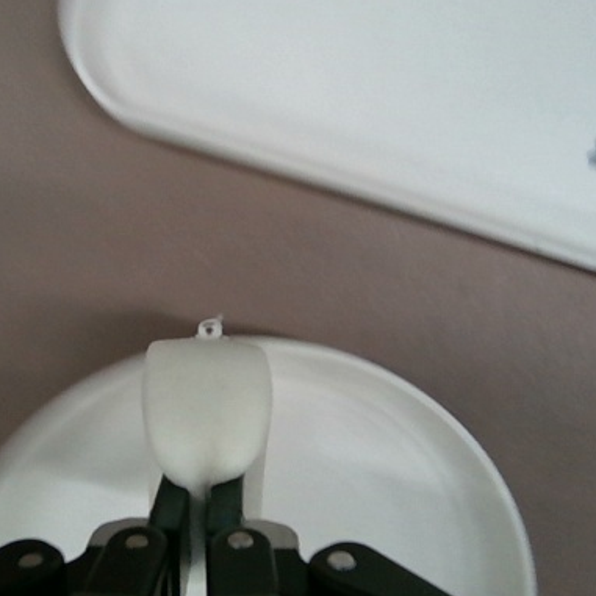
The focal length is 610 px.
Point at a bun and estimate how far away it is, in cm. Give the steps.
Location: (205, 409)
Edge pixels: (144, 407), (269, 407)
Apparent size = 269 - 144 = 125 px
Actual size ≈ 3.0 cm
Depth = focal length × actual size / apparent size = 610 × 3.0 / 125 = 14.6 cm
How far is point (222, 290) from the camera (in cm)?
21.4
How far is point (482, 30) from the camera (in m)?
0.209
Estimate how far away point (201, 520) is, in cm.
14.1
